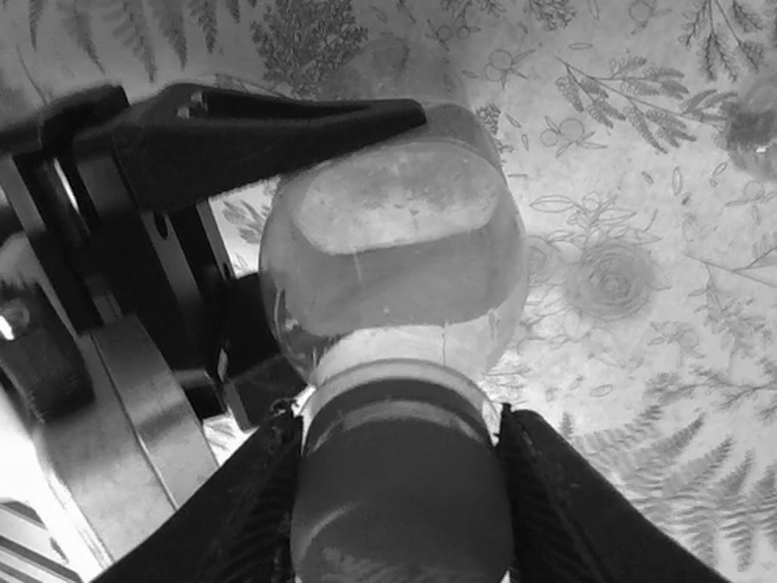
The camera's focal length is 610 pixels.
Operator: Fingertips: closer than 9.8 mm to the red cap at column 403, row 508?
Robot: nope
